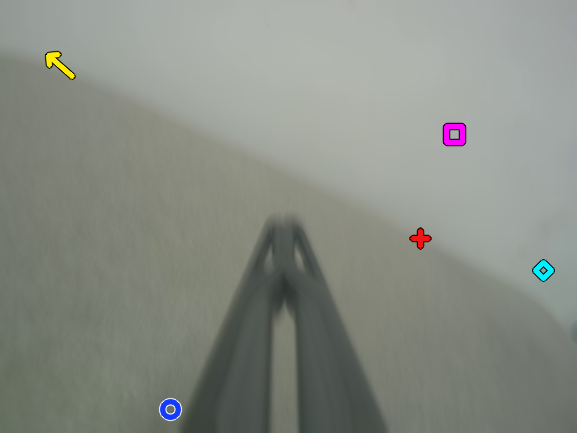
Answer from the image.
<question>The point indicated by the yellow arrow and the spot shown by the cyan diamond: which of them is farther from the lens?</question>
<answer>The spot shown by the cyan diamond.</answer>
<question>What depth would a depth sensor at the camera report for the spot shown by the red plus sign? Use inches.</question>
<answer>About 19.1in.</answer>
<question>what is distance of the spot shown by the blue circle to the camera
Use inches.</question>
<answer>Approximately 6.4in.</answer>
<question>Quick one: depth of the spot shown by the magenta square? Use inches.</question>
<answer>23.6in or so.</answer>
